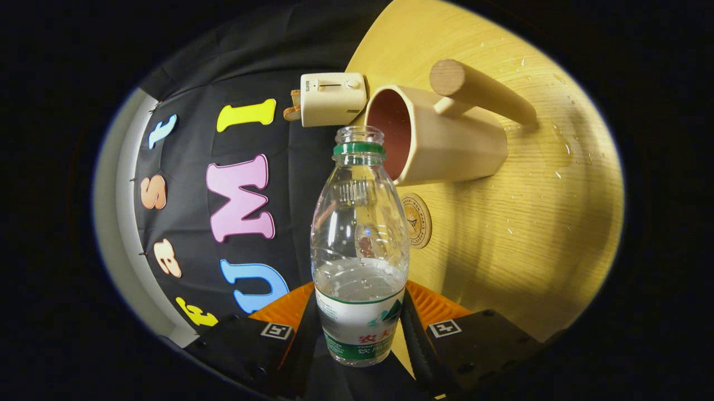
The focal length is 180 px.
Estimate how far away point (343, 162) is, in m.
0.102
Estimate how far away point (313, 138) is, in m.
0.621
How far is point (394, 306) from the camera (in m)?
0.096
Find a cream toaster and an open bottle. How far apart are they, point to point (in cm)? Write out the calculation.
Cream toaster: pixel (333, 98), depth ≈ 33.0 cm
Open bottle: pixel (360, 245), depth ≈ 9.3 cm
Offset in the image plane ≈ 30.2 cm
Depth offset = 33.0 - 9.3 = 23.7 cm
Total distance = √(offset in the image plane² + depth offset²) = √(30.2² + 23.7²) = 38.4 cm
